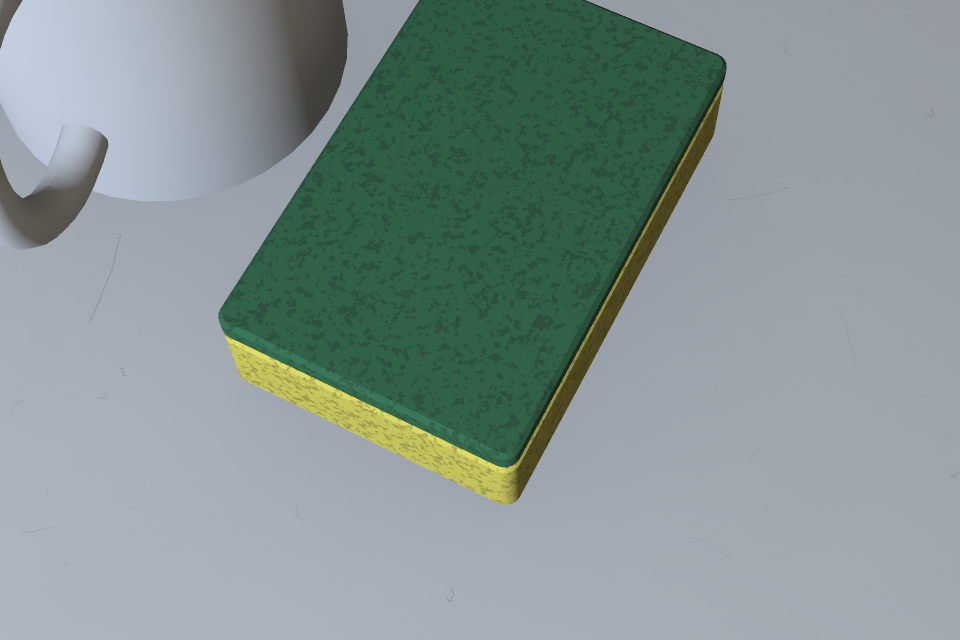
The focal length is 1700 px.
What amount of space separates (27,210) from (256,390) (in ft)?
0.202

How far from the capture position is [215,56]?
0.331 meters

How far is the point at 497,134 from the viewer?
1.130 ft

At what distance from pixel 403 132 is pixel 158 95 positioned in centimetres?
4.9

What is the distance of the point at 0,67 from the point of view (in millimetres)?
340

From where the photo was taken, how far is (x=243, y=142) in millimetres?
361

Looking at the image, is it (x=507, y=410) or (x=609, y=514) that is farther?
(x=609, y=514)

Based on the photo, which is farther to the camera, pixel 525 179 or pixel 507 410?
pixel 525 179

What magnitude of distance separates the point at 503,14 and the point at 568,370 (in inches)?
3.14

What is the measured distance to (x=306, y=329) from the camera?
1.071ft

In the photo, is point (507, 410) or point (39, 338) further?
point (39, 338)

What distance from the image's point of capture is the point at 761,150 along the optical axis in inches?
14.73

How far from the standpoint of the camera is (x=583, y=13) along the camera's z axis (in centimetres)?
35.6

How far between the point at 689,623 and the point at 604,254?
7.3cm

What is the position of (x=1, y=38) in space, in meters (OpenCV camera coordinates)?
(-0.082, -0.048, 0.291)

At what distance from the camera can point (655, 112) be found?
13.61 inches

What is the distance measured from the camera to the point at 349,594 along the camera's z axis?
33.3 centimetres

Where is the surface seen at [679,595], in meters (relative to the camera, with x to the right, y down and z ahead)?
(0.039, 0.054, 0.332)

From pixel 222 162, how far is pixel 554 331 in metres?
0.087

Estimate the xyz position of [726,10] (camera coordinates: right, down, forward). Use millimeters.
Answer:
(57, -71, 390)

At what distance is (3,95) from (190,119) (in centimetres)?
4.3
